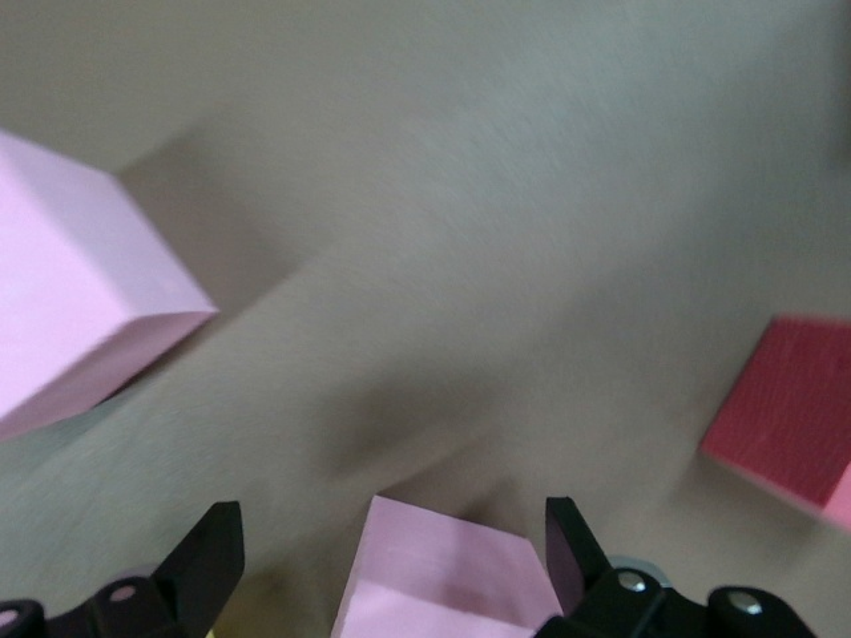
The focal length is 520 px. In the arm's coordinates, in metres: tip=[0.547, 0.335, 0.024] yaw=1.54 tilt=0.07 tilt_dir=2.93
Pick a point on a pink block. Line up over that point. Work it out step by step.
Pink block: pixel (446, 573)
Spot straight below the gripper: (398, 476)
Gap right in the picture: about 0.015 m
Gap up in the picture: about -0.016 m
Picture right, in the arm's axes = (cos(yaw), sin(yaw)) = (cos(1.54), sin(1.54)) = (0.031, 1.000)
Picture up, in the arm's axes = (-sin(yaw), cos(yaw)) = (-1.000, 0.031)
Move = gap right * picture right + gap up * picture up = 0.015 * (0.031, 1.000) + (-0.016) * (-1.000, 0.031) = (0.016, 0.015) m
New position = tip + move = (0.547, 0.335) + (0.016, 0.015) = (0.563, 0.350) m
Distance to move = sqrt(0.016^2 + 0.015^2) = 0.022 m
Lined up to begin with (within 0.02 m)? 0.022 >= 0.02, so no
